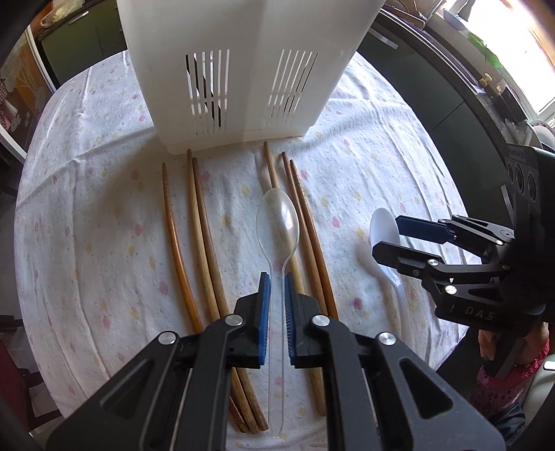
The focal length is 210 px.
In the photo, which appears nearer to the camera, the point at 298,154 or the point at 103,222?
the point at 103,222

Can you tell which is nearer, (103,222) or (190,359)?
(190,359)

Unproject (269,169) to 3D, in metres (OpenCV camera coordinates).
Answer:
(-0.005, -0.048, 0.172)

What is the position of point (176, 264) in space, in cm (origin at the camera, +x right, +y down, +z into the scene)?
(-7.0, 2.6, 13.7)

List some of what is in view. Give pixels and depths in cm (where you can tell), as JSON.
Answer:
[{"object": "clear plastic spoon", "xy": [279, 215]}, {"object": "white slotted utensil holder", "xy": [236, 69], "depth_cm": 9.7}]

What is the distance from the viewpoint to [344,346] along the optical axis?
0.060 metres

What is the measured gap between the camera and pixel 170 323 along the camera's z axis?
0.419ft

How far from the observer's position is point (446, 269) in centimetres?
10.1

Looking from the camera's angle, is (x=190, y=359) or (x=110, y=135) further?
(x=110, y=135)

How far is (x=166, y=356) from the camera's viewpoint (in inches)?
2.10

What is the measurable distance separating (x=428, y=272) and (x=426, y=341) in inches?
4.72

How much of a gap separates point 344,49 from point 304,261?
5.99 inches

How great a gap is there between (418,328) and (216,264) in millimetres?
200

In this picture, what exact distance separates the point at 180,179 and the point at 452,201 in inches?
13.00

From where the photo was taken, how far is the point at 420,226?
0.161 meters

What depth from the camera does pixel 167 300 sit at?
132mm

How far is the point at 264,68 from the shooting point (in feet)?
0.333

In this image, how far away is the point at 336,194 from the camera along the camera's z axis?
18.1 cm
